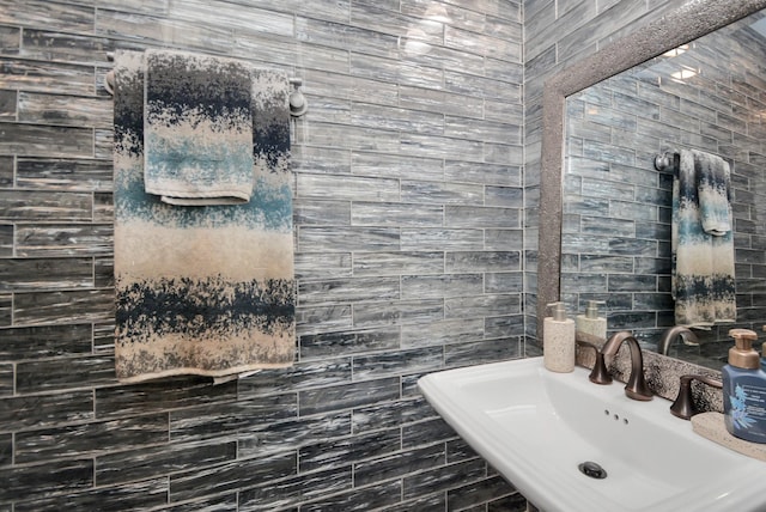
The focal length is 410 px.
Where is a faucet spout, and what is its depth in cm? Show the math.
Pixel: (636, 365)
Endpoints: (618, 333), (645, 400)
Size in the image = √((645 - 618)² + (400 - 333)²) = 72 px
True size ≈ 14.3 cm
Depth = focal length × true size / size in the image = 410 × 14.3 / 72 = 81.4 cm
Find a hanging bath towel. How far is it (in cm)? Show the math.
Pixel: (202, 253)
Endpoints: (143, 54), (202, 375)
Size in the image = √((202 - 143)² + (375 - 54)²) = 326 px
True size ≈ 68.2 cm
Depth = focal length × true size / size in the image = 410 × 68.2 / 326 = 85.8 cm
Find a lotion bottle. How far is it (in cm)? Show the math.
Pixel: (558, 340)
Endpoints: (557, 303), (559, 372)
Size in the image = √((559 - 557)² + (372 - 303)²) = 69 px
True size ≈ 16.1 cm
Depth = focal length × true size / size in the image = 410 × 16.1 / 69 = 95.7 cm
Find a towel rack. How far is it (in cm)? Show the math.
Pixel: (293, 96)
Endpoints: (104, 79), (308, 103)
Size in the image = √((308 - 104)² + (103 - 79)²) = 205 px
True size ≈ 46.9 cm
Depth = focal length × true size / size in the image = 410 × 46.9 / 205 = 93.8 cm
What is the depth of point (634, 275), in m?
0.898
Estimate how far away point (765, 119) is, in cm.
69.9
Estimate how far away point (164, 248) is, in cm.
83.7
